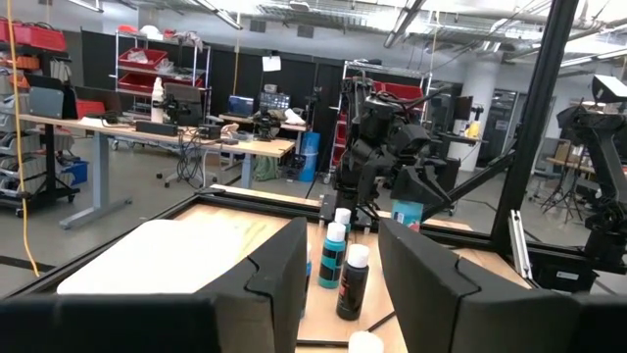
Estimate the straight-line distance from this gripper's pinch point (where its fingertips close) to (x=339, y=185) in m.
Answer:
0.634

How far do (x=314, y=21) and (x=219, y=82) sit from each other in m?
1.759

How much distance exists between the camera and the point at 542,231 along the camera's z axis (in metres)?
3.757

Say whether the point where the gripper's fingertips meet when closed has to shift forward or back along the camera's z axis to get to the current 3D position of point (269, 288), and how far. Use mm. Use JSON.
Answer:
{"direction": "back", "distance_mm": 48}

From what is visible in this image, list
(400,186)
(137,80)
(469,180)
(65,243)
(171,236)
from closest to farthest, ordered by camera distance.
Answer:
(171,236), (400,186), (469,180), (65,243), (137,80)

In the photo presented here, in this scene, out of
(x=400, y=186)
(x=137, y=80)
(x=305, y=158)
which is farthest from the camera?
(x=137, y=80)

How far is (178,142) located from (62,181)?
1.419 metres

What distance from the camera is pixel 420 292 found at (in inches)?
2.90

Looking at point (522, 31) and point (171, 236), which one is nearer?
point (171, 236)

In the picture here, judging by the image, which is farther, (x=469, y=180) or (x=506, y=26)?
(x=506, y=26)

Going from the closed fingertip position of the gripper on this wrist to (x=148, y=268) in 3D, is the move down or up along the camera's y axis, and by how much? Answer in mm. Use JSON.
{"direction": "down", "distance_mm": 80}

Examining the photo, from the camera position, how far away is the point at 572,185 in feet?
15.704

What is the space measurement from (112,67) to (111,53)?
0.658ft

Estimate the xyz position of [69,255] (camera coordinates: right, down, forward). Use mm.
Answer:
(-1554, 478, 1975)

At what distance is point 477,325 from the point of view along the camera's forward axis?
52 mm

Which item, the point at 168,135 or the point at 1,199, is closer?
the point at 168,135

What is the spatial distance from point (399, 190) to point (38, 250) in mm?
2419

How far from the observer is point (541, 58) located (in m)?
0.644

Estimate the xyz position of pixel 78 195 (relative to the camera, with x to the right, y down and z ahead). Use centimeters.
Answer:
(-219.2, 14.9, 290.3)

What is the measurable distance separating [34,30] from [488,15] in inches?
197.56

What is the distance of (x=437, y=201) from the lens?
1.590ft

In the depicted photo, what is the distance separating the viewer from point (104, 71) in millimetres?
4747

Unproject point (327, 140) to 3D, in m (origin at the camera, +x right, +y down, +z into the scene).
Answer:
(0.172, -0.572, 4.701)

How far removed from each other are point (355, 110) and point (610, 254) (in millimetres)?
665

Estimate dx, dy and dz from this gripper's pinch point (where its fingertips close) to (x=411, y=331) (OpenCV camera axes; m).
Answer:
(0.014, 0.020, -0.029)

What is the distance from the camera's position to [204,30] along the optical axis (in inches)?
193.82

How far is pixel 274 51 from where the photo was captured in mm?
4721
